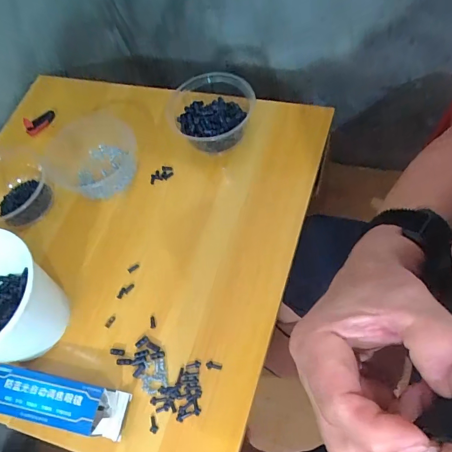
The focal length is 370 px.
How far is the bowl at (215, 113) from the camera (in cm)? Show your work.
Endpoints: (173, 101), (255, 101)
Real span ≈ 12.9 cm
Span in pixels = 255 - 173 = 82 px
Depth = focal length · real span / span in pixels = 370 · 12.9 / 82 = 58.2 cm
